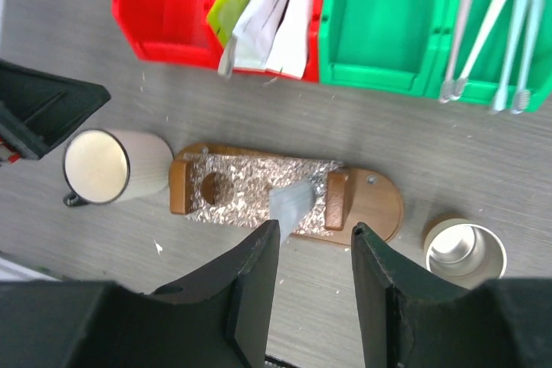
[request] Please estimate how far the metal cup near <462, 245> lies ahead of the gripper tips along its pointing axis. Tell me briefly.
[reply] 12.9cm.
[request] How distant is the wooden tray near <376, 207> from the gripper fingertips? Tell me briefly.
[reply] I estimate 26.4cm.
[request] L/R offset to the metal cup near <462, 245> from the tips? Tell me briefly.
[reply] Estimate: 18.4cm to the right.
